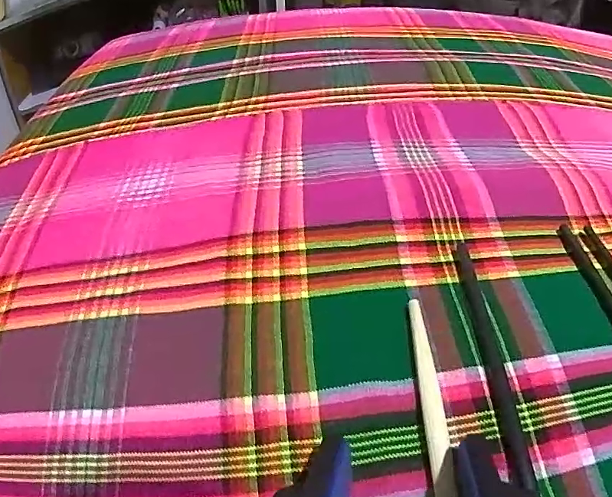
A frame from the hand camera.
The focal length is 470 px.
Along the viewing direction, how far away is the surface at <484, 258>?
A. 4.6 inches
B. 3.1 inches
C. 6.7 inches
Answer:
C. 6.7 inches
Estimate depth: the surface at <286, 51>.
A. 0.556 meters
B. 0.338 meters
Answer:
B. 0.338 meters
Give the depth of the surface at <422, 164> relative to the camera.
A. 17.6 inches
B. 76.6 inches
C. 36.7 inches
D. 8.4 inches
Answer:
D. 8.4 inches
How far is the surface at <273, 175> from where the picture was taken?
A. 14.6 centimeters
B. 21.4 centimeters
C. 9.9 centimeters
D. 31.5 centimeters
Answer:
B. 21.4 centimeters
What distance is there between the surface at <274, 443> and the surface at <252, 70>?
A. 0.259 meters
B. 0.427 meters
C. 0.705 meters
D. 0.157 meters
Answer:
A. 0.259 meters
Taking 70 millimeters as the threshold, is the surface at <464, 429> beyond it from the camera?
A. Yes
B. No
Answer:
A. Yes
